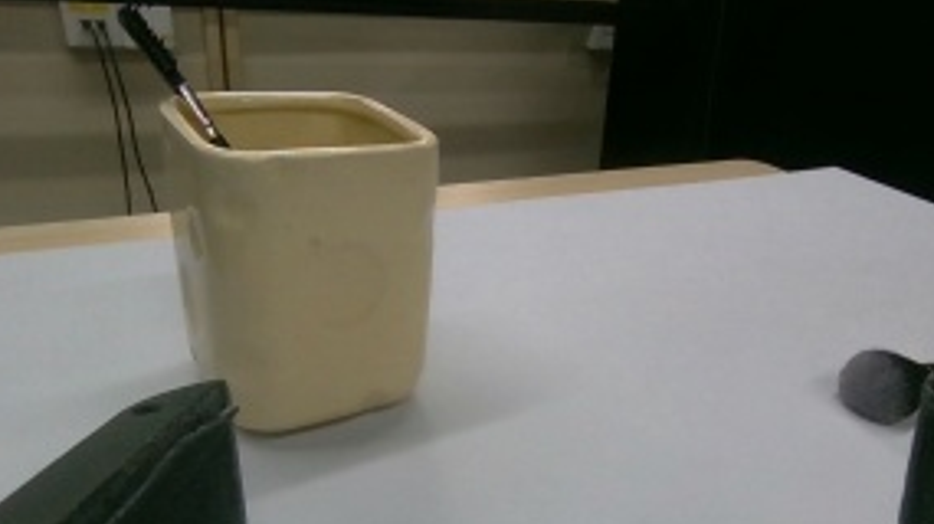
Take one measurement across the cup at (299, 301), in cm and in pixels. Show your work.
True span: about 13.3 cm
Opposite edges: (299, 93), (299, 427)
Apparent span = 427 - 93 = 334 px
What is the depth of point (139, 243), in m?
0.398
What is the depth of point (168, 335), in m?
0.322
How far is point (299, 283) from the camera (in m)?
0.235
